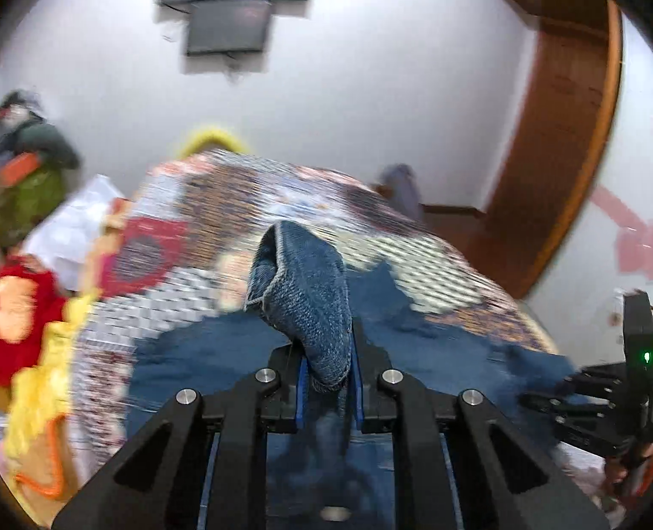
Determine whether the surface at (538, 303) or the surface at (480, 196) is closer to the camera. The surface at (538, 303) is closer to the camera.
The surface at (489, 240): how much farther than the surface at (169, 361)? 153.0 cm behind.
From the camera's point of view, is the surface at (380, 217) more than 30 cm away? Yes
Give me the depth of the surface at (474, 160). It's about 172.3 cm away.
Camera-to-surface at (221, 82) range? 98.3 cm, roughly.
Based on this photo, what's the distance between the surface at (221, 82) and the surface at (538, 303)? Estimated: 197.5 cm.
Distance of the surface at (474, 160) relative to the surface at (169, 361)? My estimate is 221.3 cm.
